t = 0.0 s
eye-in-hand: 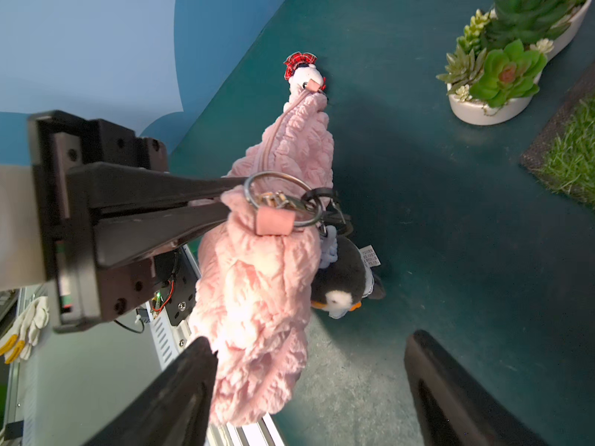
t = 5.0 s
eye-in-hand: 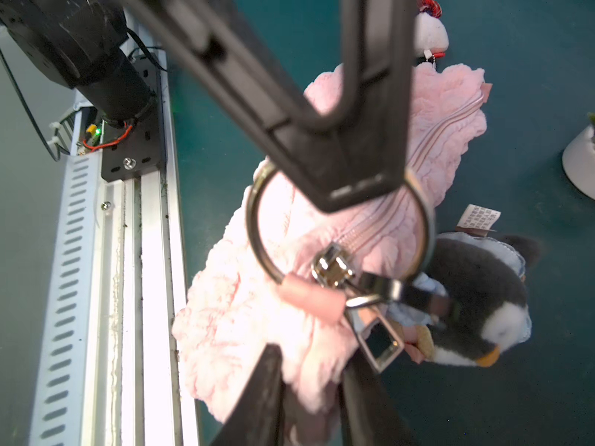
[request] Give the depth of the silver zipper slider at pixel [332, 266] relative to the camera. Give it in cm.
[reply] 8.9
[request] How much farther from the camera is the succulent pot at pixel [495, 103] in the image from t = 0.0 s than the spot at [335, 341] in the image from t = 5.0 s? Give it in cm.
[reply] 15.7
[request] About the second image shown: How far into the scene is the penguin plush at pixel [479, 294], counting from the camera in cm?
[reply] 14.4
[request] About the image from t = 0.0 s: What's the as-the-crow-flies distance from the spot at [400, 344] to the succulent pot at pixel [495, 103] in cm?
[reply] 23.9
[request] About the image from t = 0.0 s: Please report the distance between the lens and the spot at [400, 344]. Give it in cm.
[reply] 25.3
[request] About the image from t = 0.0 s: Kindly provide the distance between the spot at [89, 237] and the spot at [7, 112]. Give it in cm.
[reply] 57.2
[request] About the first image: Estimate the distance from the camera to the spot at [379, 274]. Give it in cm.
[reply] 28.5
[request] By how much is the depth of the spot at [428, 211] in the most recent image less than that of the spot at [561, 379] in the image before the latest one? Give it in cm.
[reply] 11.3
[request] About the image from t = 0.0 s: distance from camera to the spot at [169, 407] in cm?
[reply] 7.3
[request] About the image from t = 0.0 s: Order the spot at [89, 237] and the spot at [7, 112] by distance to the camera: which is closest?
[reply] spot at [89, 237]
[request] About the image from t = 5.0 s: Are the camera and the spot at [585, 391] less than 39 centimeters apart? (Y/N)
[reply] Y.
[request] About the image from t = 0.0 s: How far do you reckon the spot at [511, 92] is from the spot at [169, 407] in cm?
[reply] 32.7
